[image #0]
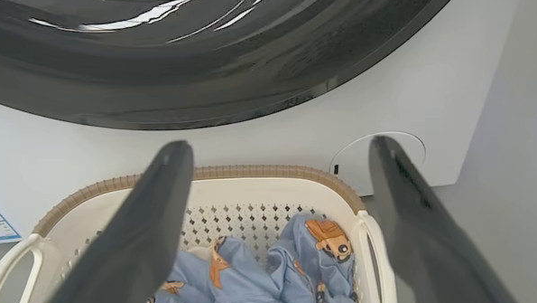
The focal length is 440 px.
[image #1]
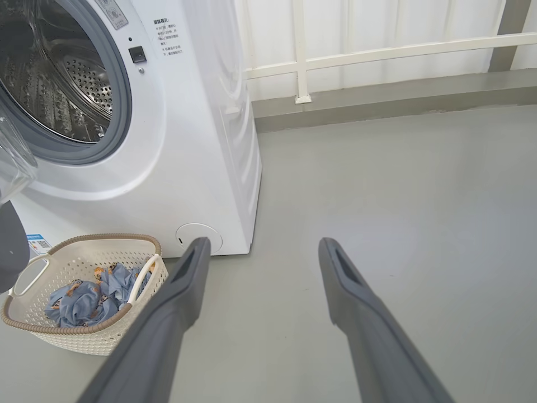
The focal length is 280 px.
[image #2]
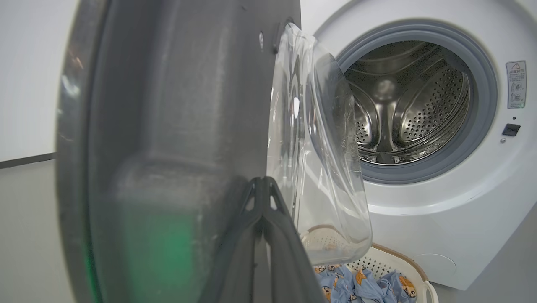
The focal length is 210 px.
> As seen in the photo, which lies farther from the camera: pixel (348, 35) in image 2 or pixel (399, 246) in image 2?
pixel (399, 246) in image 2
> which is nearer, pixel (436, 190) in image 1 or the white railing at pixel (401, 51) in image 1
pixel (436, 190) in image 1
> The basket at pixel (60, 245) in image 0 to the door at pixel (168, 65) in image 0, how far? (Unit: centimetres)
21
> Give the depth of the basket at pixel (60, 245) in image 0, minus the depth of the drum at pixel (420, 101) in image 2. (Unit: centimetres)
-25
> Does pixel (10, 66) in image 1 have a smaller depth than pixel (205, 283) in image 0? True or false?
false
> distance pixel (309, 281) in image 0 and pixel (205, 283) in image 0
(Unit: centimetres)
10
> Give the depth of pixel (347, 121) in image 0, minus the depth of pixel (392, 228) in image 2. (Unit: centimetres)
-7
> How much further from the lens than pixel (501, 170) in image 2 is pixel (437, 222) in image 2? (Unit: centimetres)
8
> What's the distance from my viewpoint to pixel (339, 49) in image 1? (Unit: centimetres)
118
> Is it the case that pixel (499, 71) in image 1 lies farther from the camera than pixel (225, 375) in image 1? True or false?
true
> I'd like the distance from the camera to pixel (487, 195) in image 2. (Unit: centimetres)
39
